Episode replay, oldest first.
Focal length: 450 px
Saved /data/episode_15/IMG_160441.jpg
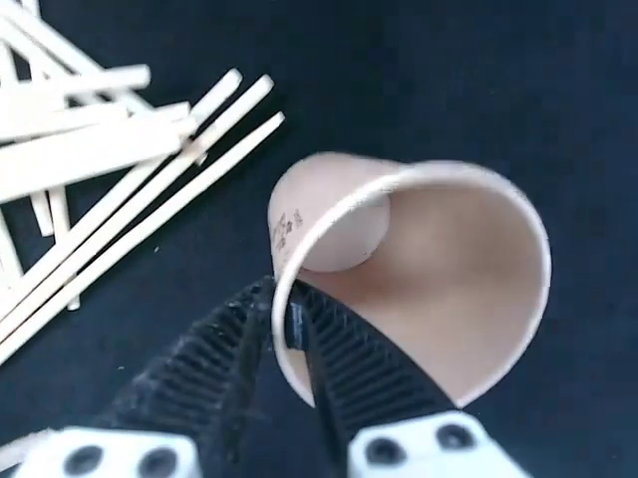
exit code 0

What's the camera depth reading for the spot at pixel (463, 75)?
20.9 cm.
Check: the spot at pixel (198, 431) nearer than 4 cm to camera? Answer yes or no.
No.
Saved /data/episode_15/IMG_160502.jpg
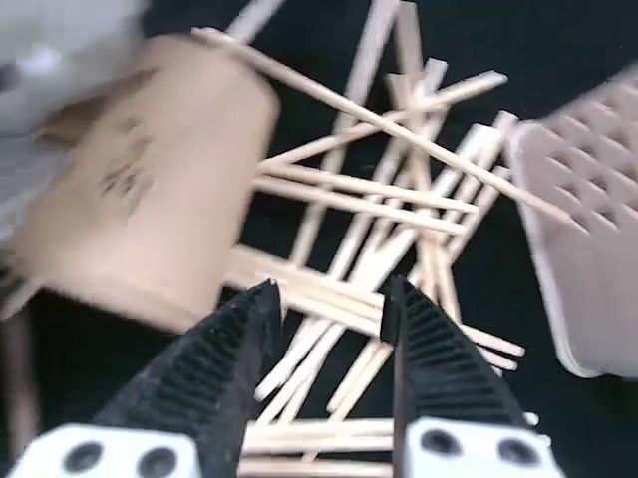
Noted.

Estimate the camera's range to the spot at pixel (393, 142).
23.3 cm.
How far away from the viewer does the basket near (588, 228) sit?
21.5 cm.
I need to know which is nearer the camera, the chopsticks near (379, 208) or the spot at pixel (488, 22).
The chopsticks near (379, 208).
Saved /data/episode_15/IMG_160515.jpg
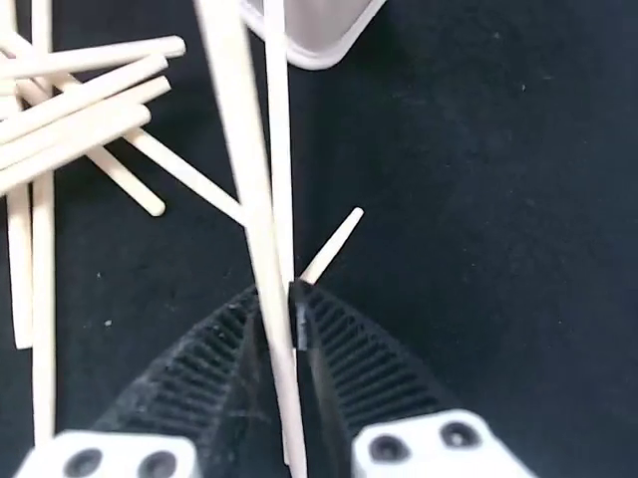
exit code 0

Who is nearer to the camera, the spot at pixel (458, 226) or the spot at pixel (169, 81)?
The spot at pixel (169, 81).
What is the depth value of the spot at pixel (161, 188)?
15.3 cm.
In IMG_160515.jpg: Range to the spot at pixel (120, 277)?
14.6 cm.
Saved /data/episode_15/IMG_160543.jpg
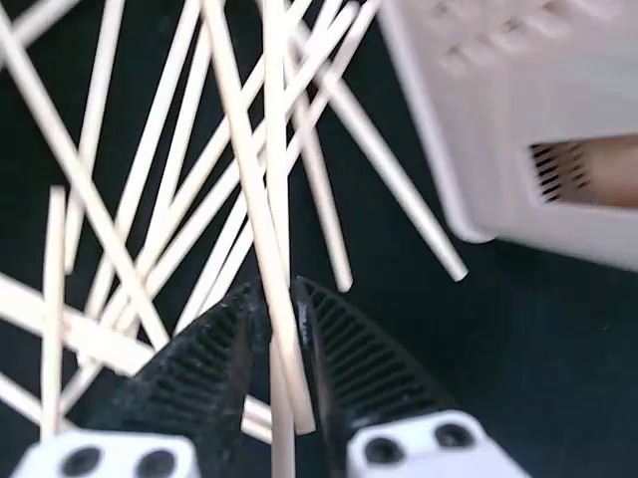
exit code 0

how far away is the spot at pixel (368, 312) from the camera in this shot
20.2 cm.
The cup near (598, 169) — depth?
13.4 cm.
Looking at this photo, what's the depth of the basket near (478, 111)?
16.3 cm.
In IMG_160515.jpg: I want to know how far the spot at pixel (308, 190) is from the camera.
17.1 cm.
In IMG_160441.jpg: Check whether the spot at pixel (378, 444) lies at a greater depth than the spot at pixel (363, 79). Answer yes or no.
No.
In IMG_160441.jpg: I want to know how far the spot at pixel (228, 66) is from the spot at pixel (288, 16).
3.3 cm.
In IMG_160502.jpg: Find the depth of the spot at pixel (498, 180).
23.0 cm.
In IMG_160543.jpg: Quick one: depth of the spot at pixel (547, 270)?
22.6 cm.
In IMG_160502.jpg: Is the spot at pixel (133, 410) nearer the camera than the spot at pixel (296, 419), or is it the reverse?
The spot at pixel (133, 410).
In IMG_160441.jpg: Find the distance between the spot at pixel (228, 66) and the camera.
18.6 cm.
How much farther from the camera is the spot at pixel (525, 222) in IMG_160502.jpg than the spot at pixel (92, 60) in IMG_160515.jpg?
11.4 cm.
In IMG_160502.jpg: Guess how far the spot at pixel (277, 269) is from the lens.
20.7 cm.
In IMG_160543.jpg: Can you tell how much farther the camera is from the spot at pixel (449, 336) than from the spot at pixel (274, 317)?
8.9 cm.
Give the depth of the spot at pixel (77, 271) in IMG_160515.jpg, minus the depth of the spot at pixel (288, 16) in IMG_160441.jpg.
-4.7 cm.
